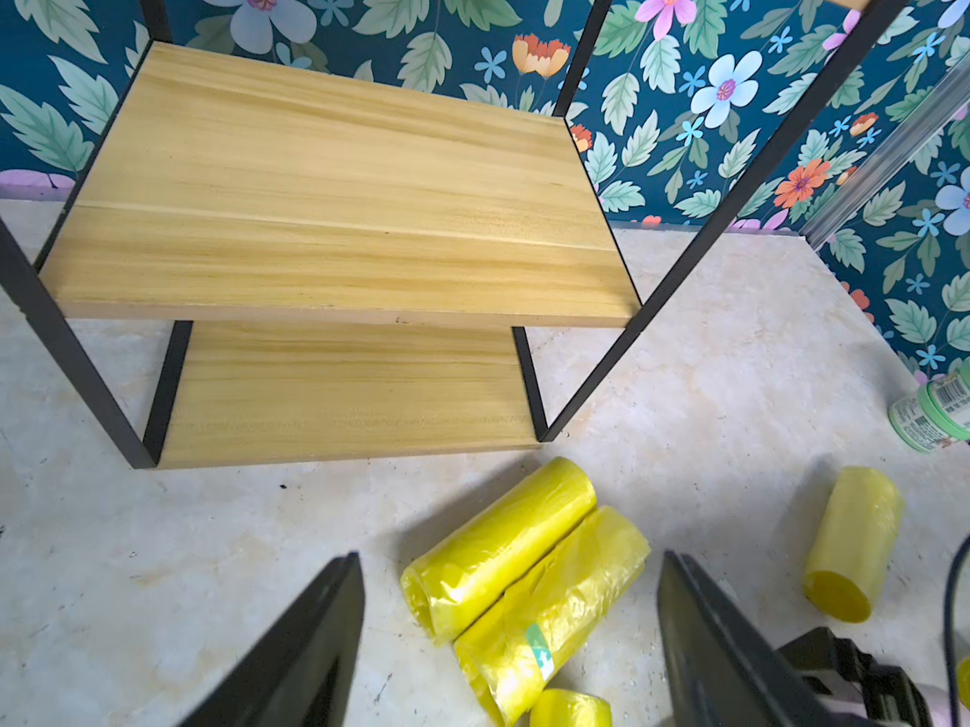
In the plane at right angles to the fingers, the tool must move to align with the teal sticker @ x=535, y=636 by one centimetre to the right and twenty centimetres down.
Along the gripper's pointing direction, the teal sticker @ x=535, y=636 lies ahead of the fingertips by ten centimetres.
